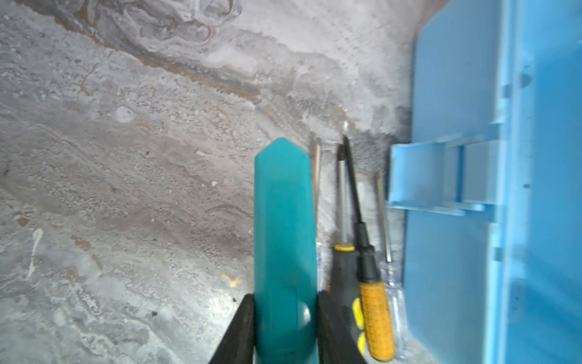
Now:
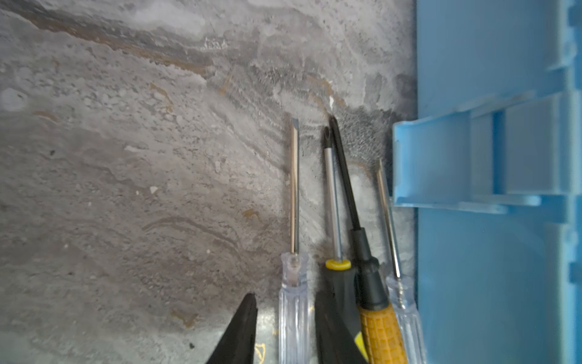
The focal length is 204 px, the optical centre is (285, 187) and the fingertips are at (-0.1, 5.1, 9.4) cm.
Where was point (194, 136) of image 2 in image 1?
[244, 146]
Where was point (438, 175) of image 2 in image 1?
[422, 186]
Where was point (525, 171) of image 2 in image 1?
[473, 187]
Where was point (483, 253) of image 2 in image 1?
[449, 243]
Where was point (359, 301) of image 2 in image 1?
[358, 276]
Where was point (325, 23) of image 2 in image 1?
[344, 65]
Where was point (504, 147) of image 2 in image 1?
[464, 170]
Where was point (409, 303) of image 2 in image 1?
[396, 281]
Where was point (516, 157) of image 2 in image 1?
[469, 178]
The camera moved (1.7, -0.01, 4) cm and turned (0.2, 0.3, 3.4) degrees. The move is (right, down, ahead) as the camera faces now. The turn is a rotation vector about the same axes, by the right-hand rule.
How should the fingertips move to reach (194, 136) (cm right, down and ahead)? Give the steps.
Match in image 1: (244, 146)
Lens distortion: small
With the camera's turn undone = (244, 146) rotated by (-0.2, -0.3, -3.4) degrees = (241, 149)
Shift in x = 241 − 194 = 47 px
Pixels from centre = 241 − 285 = -44 px
Depth = (focal length × move right − pixels from centre × move ahead) ÷ shift = (204 × 1.7 − (-44) × 4) ÷ 47 = (346.8 − (-176)) ÷ 47 = 522.8 ÷ 47 = 11.1 cm
Right of the camera ≈ -4.9 cm
Down from the camera ≈ -2.6 cm
From the fingertips = (right, down, depth) − fingertips = (-4.9, -2.6, 11.1) − (-0.1, 5.1, 9.4) = (-4.8, -7.7, 1.7) cm
Between the fingers? no
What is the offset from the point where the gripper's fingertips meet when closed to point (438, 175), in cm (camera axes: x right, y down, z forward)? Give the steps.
Match in image 1: (422, 186)
Lens distortion: small
With the camera's turn undone = (422, 186) rotated by (-0.2, -0.3, -3.4) degrees = (420, 179)
Shift in x = 420 − 438 = -18 px
Pixels from centre = 420 − 285 = 135 px
Depth = (focal length × move right − pixels from centre × move ahead) ÷ shift = (204 × 1.7 − 135 × 4) ÷ (-18) = (346.8 − 540) ÷ (-18) = -193.2 ÷ (-18) = 10.7 cm
Right of the camera = (x − centre x) × depth ÷ focal length = (438 − 285) × 10.7 ÷ 204 = 8.0 cm
Down from the camera = (y − centre y) × depth ÷ focal length = (175 − 187) × 10.7 ÷ 204 = -0.6 cm
From the fingertips = (right, down, depth) − fingertips = (8.0, -0.6, 10.7) − (-0.1, 5.1, 9.4) = (8.1, -5.7, 1.3) cm
Between the fingers? no
